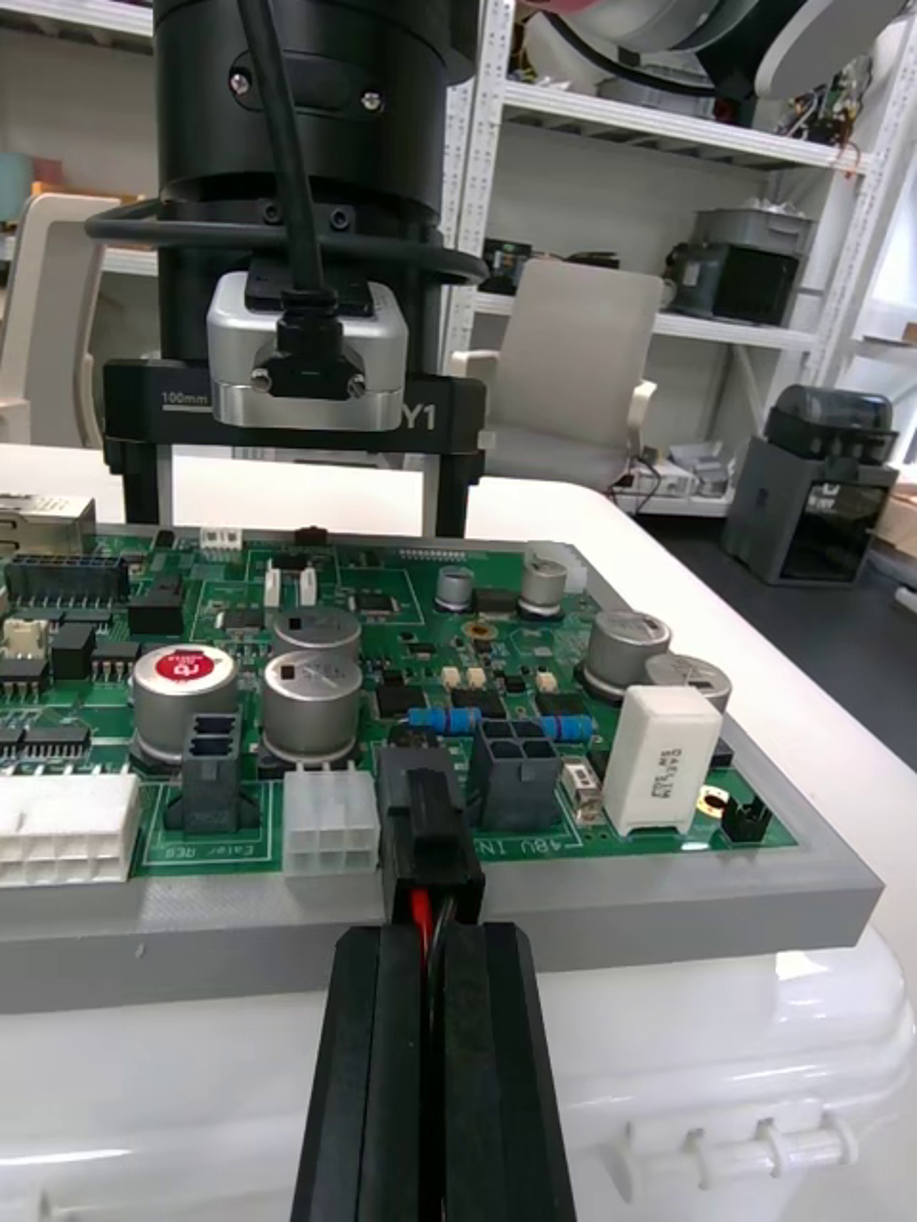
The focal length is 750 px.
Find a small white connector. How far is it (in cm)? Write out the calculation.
Position in the image: (39, 829)
Opposite edges: (69, 776), (69, 883)
Size in the image = 883 - 776 = 107 px
Physical size ≈ 1.6 cm
Distance from the camera = focal length · physical size / size in the image = 750 · 1.6 / 107 = 11.2 cm
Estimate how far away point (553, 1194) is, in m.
0.074
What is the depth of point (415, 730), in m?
0.149
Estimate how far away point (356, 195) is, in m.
0.201
